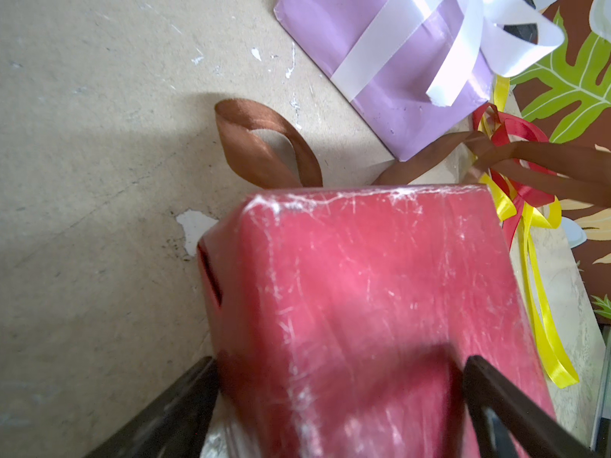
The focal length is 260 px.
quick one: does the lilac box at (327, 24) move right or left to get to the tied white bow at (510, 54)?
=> Right.
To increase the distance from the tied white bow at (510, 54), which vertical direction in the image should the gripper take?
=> Down.
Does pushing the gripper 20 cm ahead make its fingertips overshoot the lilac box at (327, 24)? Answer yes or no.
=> Yes.
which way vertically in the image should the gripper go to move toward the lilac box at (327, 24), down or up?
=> Up.
